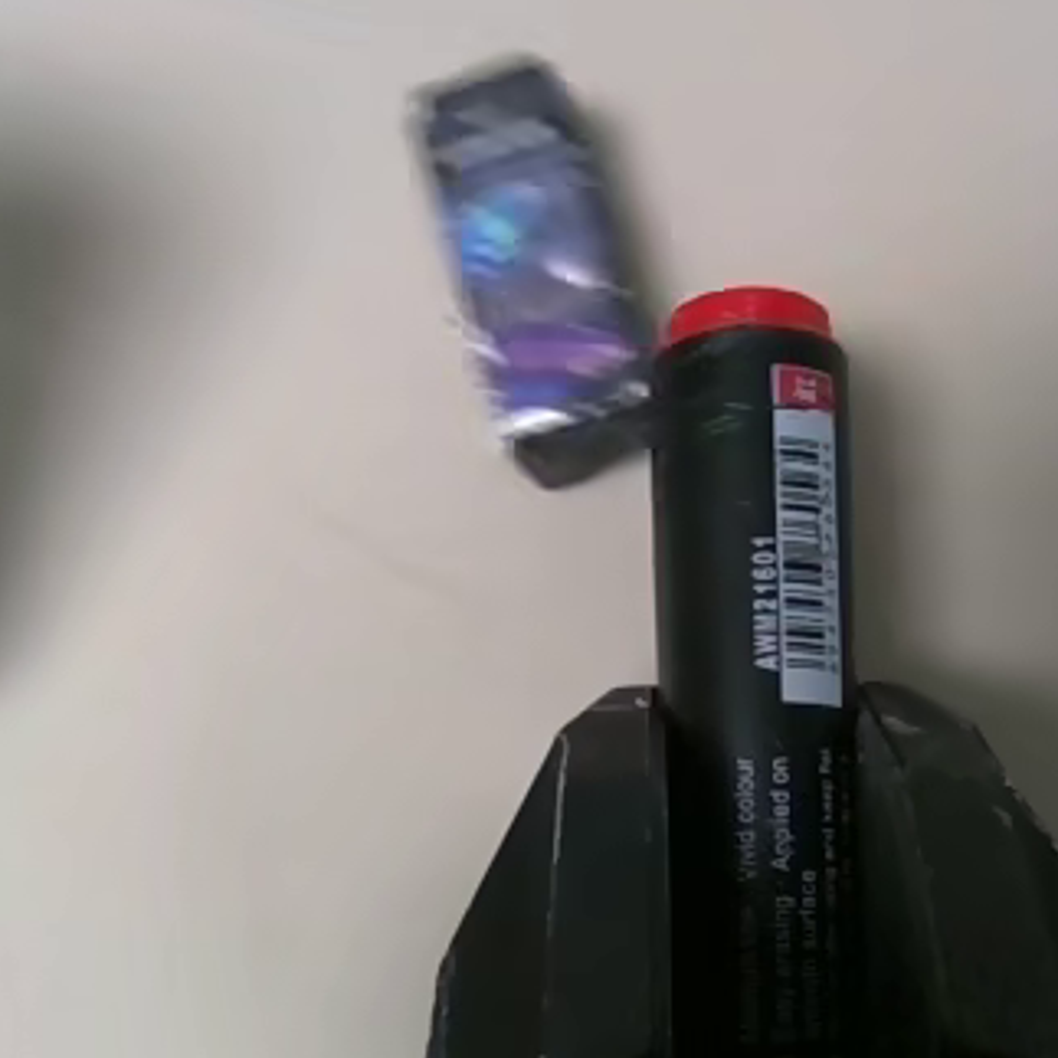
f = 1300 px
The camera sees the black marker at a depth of 115 millimeters.
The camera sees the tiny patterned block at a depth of 135 millimeters.
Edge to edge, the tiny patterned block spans 19 millimeters.
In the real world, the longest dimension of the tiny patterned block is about 46 millimeters.
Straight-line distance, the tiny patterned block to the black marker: 47 millimeters.
